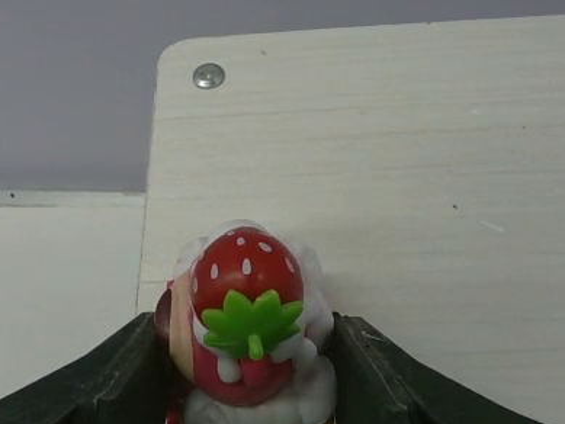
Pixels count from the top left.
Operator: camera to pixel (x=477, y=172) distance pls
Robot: About 190mm
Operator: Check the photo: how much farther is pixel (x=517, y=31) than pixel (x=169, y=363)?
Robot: About 87mm
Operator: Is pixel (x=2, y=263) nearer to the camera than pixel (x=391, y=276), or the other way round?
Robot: Pixel (x=391, y=276)
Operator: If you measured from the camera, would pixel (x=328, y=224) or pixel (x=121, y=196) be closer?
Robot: Pixel (x=328, y=224)
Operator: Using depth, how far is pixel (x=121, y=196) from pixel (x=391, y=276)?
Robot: About 472mm
